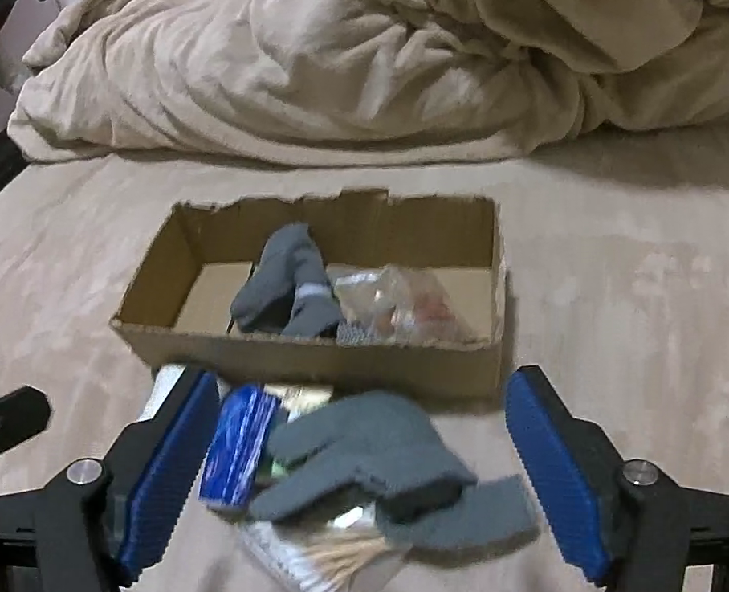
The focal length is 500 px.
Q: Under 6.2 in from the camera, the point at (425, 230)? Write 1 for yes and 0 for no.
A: 0
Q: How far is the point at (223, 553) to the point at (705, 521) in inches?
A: 10.8 in
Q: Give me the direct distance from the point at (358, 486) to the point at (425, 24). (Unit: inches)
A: 16.5 in
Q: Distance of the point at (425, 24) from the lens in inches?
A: 17.2 in
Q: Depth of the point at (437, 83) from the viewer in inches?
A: 17.3 in
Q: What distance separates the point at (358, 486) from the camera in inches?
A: 9.5 in
